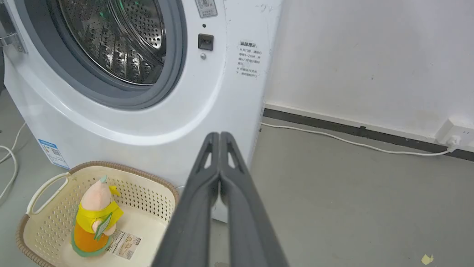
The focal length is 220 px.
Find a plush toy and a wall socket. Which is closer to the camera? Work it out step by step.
Plush toy: at (100, 212), depth: about 47.3 cm
Wall socket: at (457, 127), depth: about 73.3 cm
Depths: 47.3 < 73.3
Closer to the camera: plush toy
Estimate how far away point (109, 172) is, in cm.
56.7
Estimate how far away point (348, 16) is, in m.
0.673
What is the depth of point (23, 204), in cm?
62.7
